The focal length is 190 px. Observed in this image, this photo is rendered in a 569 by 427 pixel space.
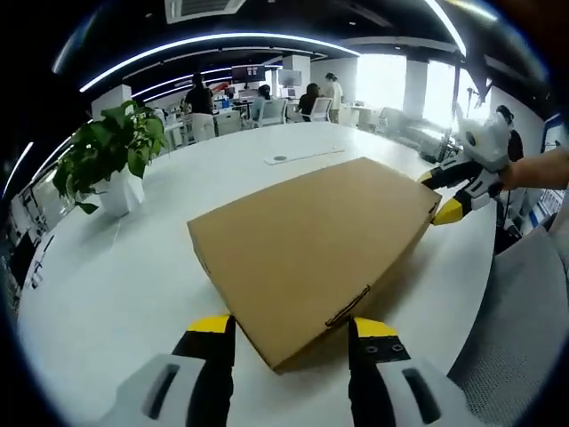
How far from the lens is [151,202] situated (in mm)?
391

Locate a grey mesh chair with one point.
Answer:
(524, 329)

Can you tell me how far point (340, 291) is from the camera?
10.9 centimetres

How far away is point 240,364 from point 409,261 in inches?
10.33

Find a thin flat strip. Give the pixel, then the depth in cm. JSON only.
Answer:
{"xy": [302, 157], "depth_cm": 54.5}

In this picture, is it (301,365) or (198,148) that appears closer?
(301,365)

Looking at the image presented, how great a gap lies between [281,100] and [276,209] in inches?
108.63

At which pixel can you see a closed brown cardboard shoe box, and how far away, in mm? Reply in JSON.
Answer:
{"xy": [311, 240], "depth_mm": 140}

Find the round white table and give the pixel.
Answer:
(107, 294)

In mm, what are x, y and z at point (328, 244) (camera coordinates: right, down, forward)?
(26, 9, 138)

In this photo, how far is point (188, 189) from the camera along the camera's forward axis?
424 mm

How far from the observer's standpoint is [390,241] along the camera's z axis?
0.14 metres

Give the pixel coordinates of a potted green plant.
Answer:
(111, 156)

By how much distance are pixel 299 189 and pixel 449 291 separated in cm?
25.9

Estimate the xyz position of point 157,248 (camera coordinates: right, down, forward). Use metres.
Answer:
(-0.241, 0.029, 0.268)

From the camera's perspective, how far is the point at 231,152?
2.044ft

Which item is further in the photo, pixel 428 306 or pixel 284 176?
pixel 284 176

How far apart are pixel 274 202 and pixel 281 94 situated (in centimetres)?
379.7

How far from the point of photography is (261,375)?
142 mm

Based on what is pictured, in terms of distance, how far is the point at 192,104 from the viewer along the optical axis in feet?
5.89

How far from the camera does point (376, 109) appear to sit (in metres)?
3.38

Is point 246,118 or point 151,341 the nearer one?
point 151,341
